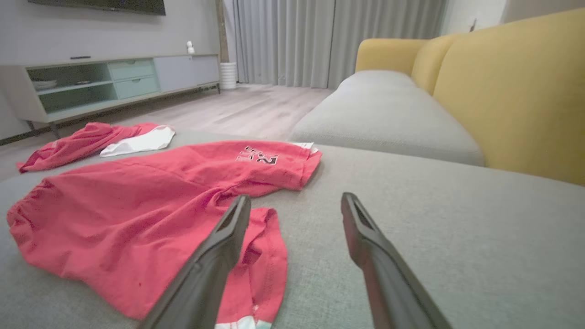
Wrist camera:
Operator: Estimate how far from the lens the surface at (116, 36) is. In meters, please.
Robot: 2.065 meters
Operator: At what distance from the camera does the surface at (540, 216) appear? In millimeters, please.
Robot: 267 millimeters
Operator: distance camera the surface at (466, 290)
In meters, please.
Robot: 0.185 meters
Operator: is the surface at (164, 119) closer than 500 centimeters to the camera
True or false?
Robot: true
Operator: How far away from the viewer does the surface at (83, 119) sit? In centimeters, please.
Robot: 197.9 centimeters
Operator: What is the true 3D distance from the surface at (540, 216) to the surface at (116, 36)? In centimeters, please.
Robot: 304.7 centimeters
